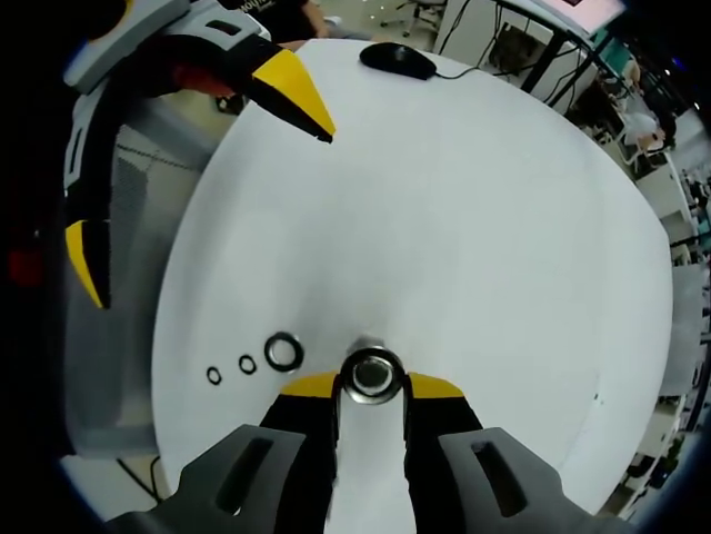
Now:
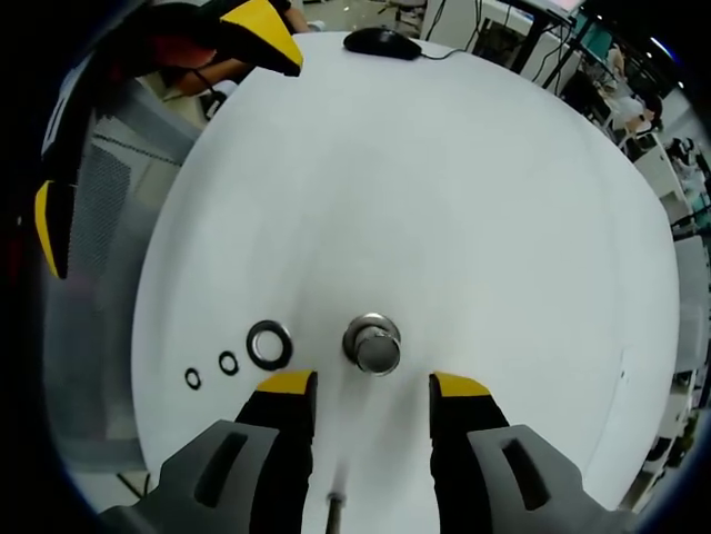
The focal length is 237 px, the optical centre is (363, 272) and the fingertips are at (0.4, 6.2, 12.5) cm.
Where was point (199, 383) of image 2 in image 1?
[220, 380]
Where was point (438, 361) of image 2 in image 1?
[418, 363]
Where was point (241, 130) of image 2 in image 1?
[258, 150]
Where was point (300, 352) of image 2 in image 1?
[310, 358]
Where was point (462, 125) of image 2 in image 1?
[467, 152]
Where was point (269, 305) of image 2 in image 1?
[284, 318]
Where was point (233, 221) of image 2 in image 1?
[252, 241]
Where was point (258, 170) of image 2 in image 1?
[274, 194]
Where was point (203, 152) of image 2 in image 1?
[221, 169]
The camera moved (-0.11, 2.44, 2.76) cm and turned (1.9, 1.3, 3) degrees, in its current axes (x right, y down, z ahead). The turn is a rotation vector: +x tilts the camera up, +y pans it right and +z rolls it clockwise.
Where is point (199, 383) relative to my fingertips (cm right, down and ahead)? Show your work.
Match in image 1: (220, 380)
Lens distortion: too large to triangulate
Depth by eye ≈ 14.0 cm
Right of the camera ≈ -13.1 cm
Down from the camera ≈ 8.9 cm
Offset = (right, down, depth) − fingertips = (-13.1, 8.9, 14.0) − (0.4, 6.2, 12.5) = (-13.5, 2.7, 1.5) cm
Would closing now pinch that exact spot? no
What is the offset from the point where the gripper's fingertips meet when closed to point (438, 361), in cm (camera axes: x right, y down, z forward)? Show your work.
Match in image 1: (418, 363)
Lens distortion: too large to triangulate
Depth by eye ≈ 15.0 cm
Right of the camera ≈ 5.1 cm
Down from the camera ≈ 6.1 cm
Offset = (right, down, depth) − fingertips = (5.1, 6.1, 15.0) − (0.4, 6.2, 12.5) = (4.7, -0.1, 2.5) cm
Would closing now pinch that exact spot? no
